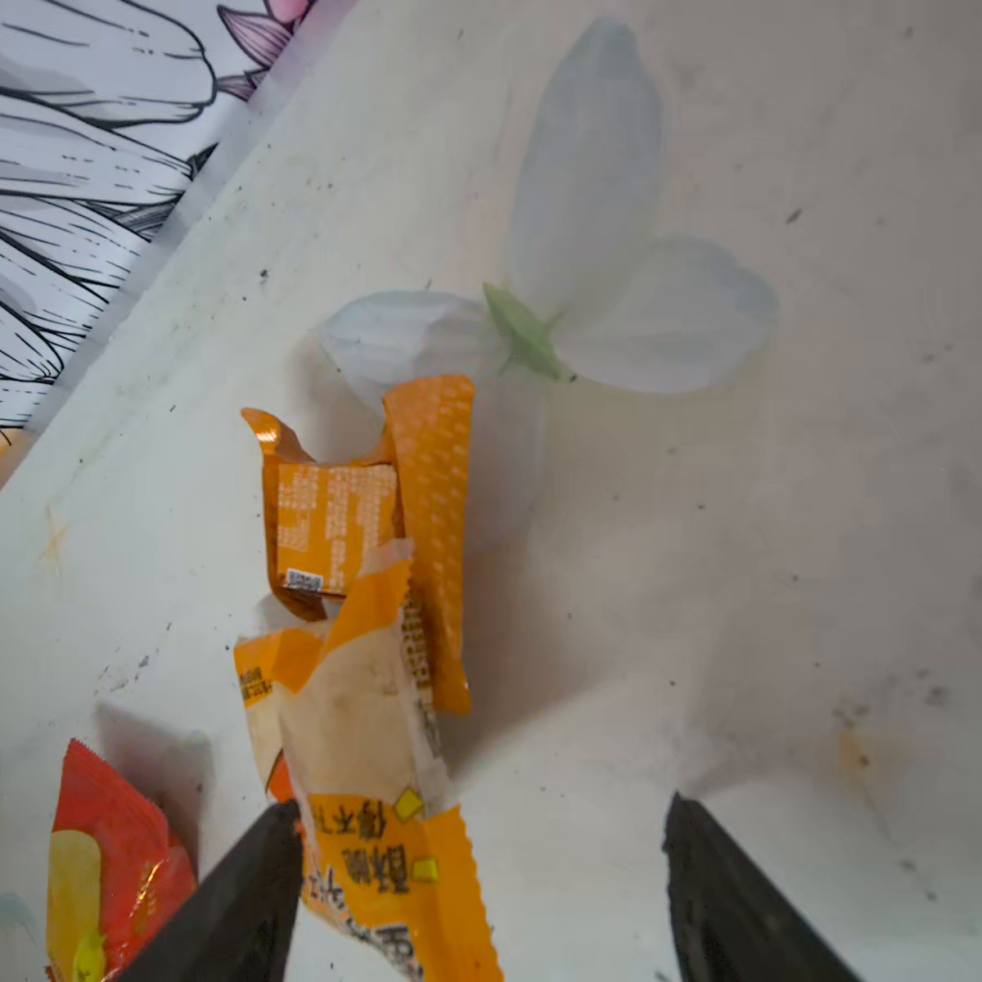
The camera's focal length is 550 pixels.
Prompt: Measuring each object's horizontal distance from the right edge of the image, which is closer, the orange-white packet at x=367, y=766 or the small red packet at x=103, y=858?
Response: the orange-white packet

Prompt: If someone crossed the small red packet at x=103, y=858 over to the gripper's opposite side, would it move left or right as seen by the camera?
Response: right

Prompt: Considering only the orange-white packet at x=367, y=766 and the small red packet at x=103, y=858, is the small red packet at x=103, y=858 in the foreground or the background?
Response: the background

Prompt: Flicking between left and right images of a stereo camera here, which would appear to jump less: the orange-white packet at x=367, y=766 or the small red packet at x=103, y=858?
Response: the small red packet

